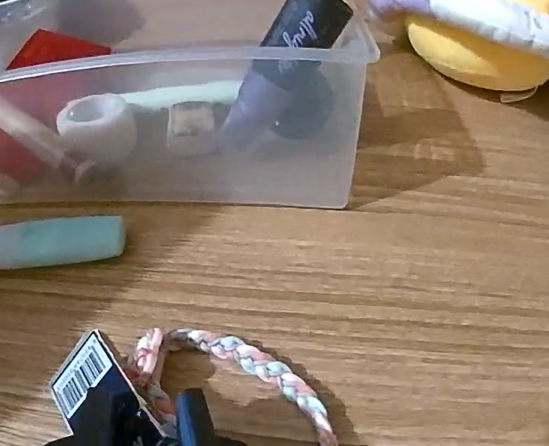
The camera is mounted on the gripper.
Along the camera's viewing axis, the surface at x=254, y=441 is 12.9 cm out.
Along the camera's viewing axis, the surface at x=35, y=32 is 27.4 cm out.
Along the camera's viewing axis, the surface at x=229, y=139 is 18.2 cm out.
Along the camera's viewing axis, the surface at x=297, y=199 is 20.4 cm out.
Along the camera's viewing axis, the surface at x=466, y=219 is 20.4 cm out.
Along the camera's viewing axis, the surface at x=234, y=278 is 17.7 cm out.
